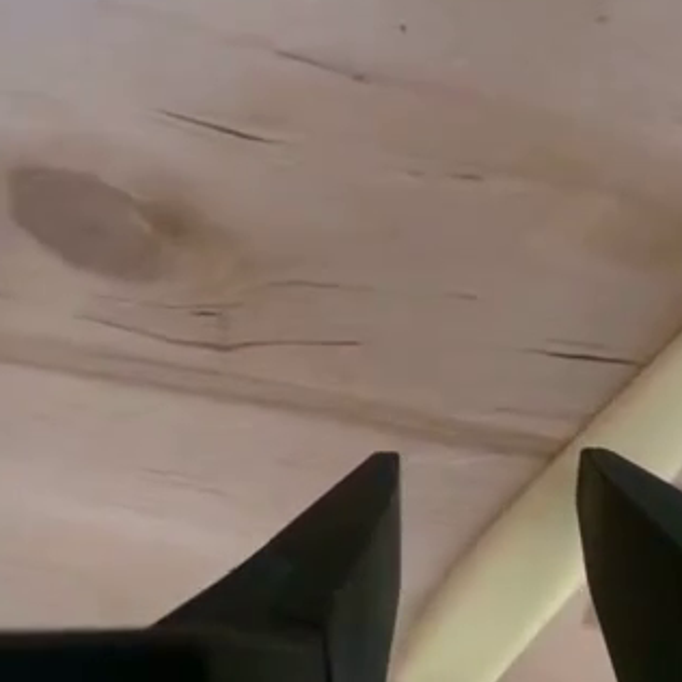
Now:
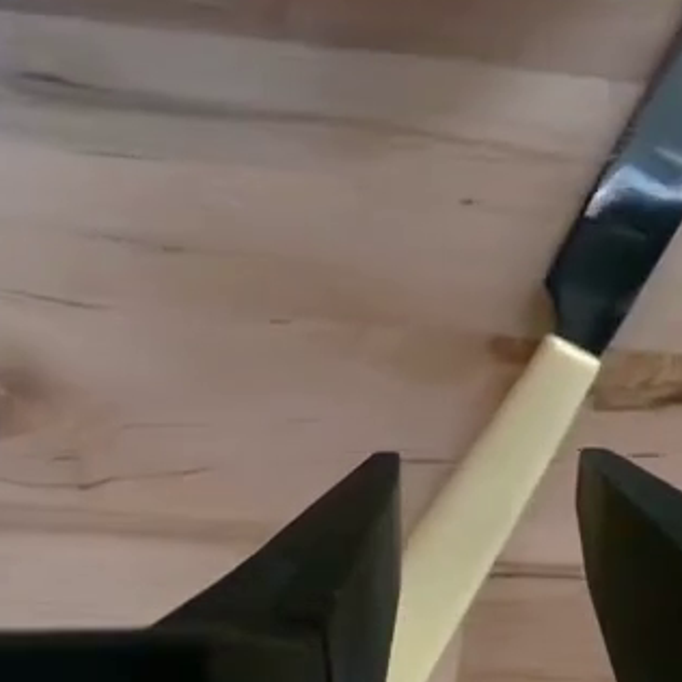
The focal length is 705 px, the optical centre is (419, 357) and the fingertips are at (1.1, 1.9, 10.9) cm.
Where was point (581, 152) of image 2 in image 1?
out of view
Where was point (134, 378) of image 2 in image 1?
[296, 228]
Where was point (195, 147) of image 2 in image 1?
out of view
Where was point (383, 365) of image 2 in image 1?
[584, 242]
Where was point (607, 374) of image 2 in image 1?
out of view
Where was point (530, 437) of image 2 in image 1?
out of view
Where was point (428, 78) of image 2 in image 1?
out of view
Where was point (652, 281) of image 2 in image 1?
out of view
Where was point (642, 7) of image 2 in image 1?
out of view
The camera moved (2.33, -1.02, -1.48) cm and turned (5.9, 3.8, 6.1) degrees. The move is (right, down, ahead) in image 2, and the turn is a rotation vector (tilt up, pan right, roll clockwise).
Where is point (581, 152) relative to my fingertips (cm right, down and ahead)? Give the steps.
In image 1: out of view, so can't triangulate
Estimated depth ≈ 11.5 cm
Right of the camera = (x − centre x) × depth ÷ focal length = (581 − 419) × 11.5 ÷ 705 = 2.6 cm
Down from the camera = (y − centre y) × depth ÷ focal length = (152 − 357) × 11.5 ÷ 705 = -3.3 cm
From the fingertips = (right, down, depth) − fingertips = (2.6, -3.3, 11.5) − (1.1, 1.9, 10.9) = (1.5, -5.2, 0.6) cm
Between the fingers? no
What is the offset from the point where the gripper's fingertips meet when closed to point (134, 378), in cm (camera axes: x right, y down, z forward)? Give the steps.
In image 1: (296, 228)
Lens distortion: small
With the camera's turn undone = (296, 228) rotated by (-5.9, -3.8, -6.1) degrees = (240, 317)
Disparity in x = 240 − 134 = 106 px
Pixels from centre = 240 − 419 = -179 px
Depth = (focal length × move right − pixels from centre × move ahead) ÷ disparity = (705 × 2.33 − (-179) × (-1.48)) ÷ 106 = (1642.65 − 264.92) ÷ 106 = 1377.73 ÷ 106 = 13.0 cm
Right of the camera = (x − centre x) × depth ÷ focal length = (134 − 419) × 13.0 ÷ 705 = -5.3 cm
Down from the camera = (y − centre y) × depth ÷ focal length = (378 − 357) × 13.0 ÷ 705 = 0.4 cm
From the fingertips = (right, down, depth) − fingertips = (-5.3, 0.4, 13.0) − (1.1, 1.9, 10.9) = (-6.4, -1.5, 2.1) cm
Between the fingers? no
